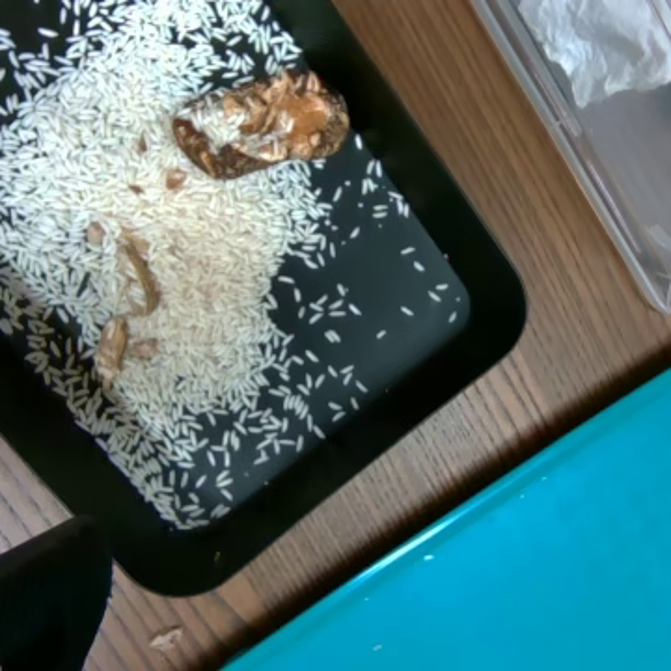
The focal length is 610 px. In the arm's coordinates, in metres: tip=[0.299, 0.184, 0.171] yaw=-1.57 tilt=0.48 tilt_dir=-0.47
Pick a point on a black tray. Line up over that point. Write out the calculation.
Black tray: at (181, 561)
Spot straight below the gripper: (308, 401)
Error right in the image ≈ -0.051 m
Error up in the image ≈ -0.061 m
Image right, in the arm's axes = (cos(yaw), sin(yaw)) = (cos(-1.57), sin(-1.57)) = (0.001, -1.000)
Image up, in the arm's axes = (-sin(yaw), cos(yaw)) = (1.000, 0.001)
Move = error right × image right + error up × image up = -0.051 × (0.001, -1.000) + (-0.061) × (1.000, 0.001) = (-0.061, 0.051) m
New position = tip + move = (0.299, 0.184) + (-0.061, 0.051) = (0.238, 0.235) m
Distance to move = √((-0.061)² + 0.051²) = 0.080 m
Lined up already (within 0.02 m)? 0.080 ≥ 0.02, so no
